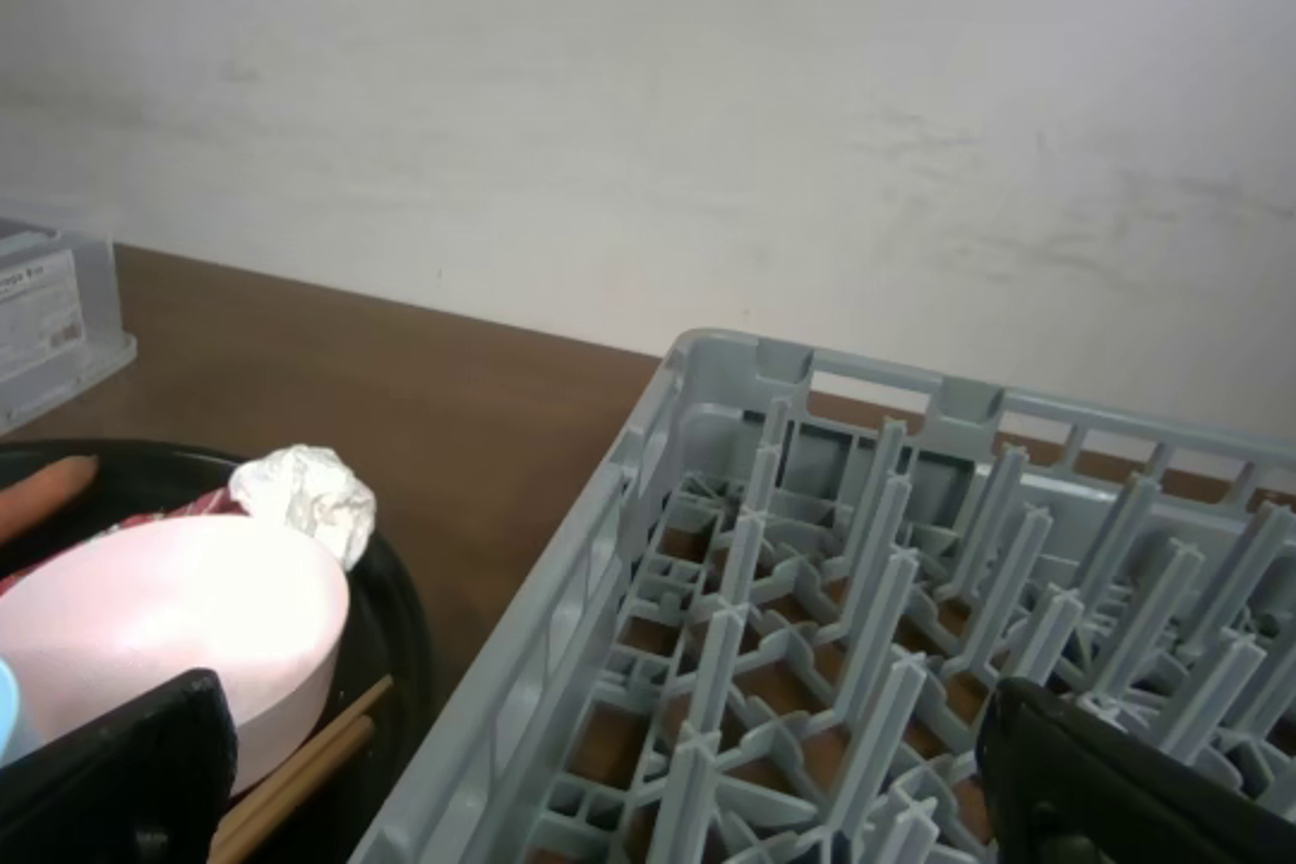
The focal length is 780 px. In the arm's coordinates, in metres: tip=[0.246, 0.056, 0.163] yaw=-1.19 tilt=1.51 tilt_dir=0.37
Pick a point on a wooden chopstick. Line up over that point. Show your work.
Wooden chopstick: at (274, 800)
Spot straight below the gripper: below the image
Gap right in the image ≈ -0.090 m
Gap up in the image ≈ 0.096 m
Image right, in the arm's axes = (cos(yaw), sin(yaw)) = (cos(-1.19), sin(-1.19)) = (0.372, -0.928)
Image up, in the arm's axes = (-sin(yaw), cos(yaw)) = (0.928, 0.372)
Move = gap right × image right + gap up × image up = -0.090 × (0.372, -0.928) + 0.096 × (0.928, 0.372) = (0.056, 0.119) m
Goal = tip + move = (0.246, 0.056) + (0.056, 0.119) = (0.302, 0.175) m
Distance to move = √(0.056² + 0.119²) = 0.132 m
Lined up already (within 0.02 m)? 0.132 ≥ 0.02, so no
